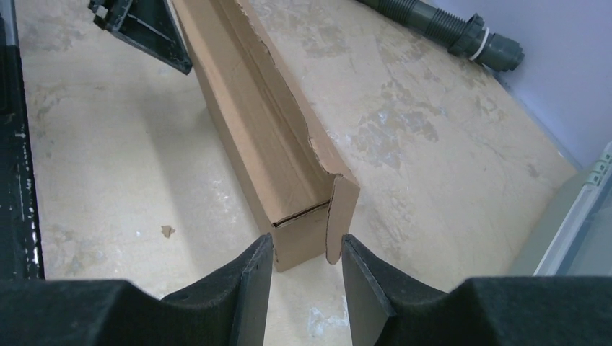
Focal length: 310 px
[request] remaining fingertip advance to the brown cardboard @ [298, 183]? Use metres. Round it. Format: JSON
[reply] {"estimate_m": 0.06}
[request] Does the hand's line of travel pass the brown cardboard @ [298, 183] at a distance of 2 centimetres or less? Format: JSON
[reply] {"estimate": false}
